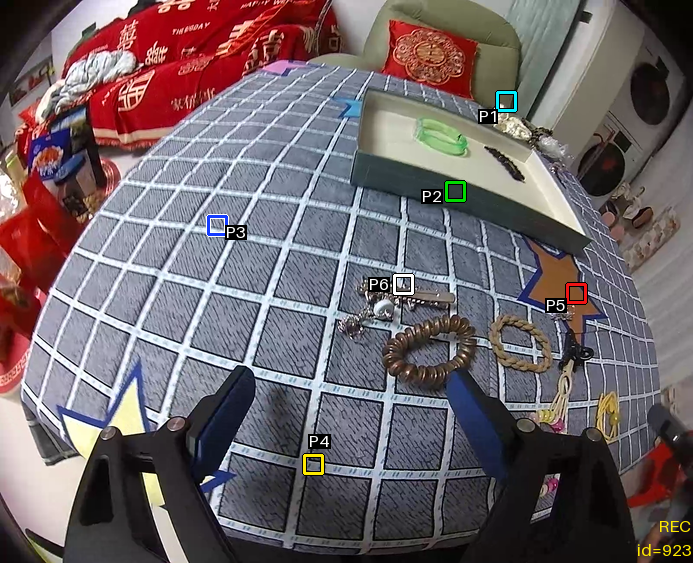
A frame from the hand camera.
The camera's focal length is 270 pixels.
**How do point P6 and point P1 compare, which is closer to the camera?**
point P6

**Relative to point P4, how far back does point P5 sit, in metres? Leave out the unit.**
0.097

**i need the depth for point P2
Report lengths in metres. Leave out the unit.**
0.203

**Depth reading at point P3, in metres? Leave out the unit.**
0.173

